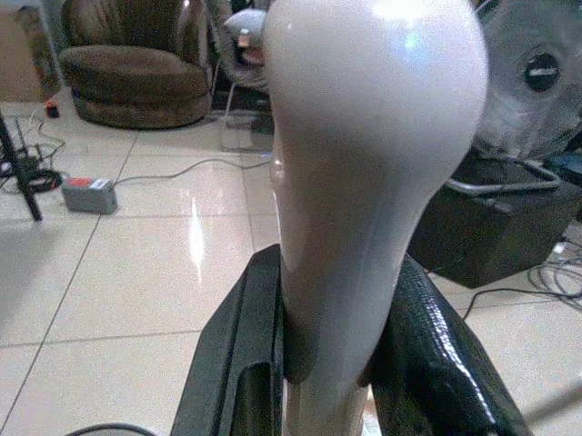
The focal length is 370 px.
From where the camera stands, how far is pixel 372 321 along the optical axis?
0.06m

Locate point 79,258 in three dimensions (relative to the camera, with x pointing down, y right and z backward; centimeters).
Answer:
(12.0, -63.4, -109.8)

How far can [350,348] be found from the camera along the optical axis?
0.214ft

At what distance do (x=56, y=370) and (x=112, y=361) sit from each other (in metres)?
0.11

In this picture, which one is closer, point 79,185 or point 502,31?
point 502,31

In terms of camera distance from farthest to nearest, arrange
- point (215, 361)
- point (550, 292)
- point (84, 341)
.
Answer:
point (550, 292) → point (84, 341) → point (215, 361)

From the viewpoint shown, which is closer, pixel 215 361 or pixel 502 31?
pixel 215 361

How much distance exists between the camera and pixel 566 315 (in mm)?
1043

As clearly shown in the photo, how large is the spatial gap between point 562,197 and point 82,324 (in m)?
1.33

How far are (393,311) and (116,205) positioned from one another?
143.0cm

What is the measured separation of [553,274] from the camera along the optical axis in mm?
1196

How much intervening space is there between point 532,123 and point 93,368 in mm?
1240

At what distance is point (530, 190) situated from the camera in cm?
103.1

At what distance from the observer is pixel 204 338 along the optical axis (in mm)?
66

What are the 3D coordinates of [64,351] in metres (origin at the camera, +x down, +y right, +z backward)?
(0.308, -0.525, -0.847)

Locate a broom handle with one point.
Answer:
(364, 163)

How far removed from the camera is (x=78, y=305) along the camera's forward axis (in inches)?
37.57

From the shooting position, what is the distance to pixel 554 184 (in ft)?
3.46
